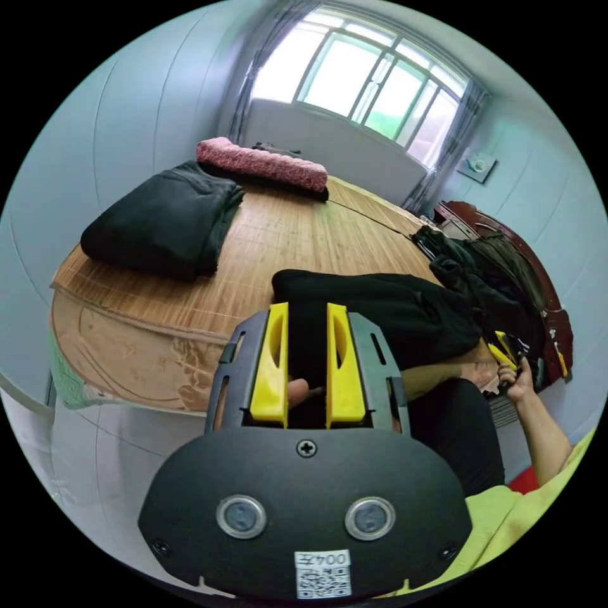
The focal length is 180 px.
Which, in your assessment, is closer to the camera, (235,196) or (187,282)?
(187,282)

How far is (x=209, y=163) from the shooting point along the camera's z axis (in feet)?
1.756

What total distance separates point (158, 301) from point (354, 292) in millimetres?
330

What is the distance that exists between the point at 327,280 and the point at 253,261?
0.572 ft

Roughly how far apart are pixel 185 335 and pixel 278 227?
39.5 cm

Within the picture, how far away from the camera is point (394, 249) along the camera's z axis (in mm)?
694

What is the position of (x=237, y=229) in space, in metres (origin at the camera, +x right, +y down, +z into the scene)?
(-0.177, -0.210, 0.418)

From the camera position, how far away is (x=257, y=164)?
58.9cm

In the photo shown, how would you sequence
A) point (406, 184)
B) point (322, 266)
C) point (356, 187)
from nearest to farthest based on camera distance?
point (322, 266) < point (356, 187) < point (406, 184)

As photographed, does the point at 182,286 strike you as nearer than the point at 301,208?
Yes

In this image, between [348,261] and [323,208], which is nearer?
[348,261]

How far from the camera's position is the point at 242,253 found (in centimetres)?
36.6

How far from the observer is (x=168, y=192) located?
26.3 cm

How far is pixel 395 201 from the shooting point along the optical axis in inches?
90.83

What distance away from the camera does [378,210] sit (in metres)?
1.080

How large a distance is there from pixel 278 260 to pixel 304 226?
22.2cm

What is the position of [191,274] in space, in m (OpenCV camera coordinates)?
(-0.193, -0.061, 0.264)

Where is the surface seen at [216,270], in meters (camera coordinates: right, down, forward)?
(-0.167, -0.075, 0.306)

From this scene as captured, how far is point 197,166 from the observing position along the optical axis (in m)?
0.375

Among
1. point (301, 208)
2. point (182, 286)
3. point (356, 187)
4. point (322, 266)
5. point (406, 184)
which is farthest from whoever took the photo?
point (406, 184)

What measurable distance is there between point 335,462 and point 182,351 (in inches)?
10.31

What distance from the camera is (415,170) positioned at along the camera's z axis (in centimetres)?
186.1

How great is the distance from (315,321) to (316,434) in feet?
0.630
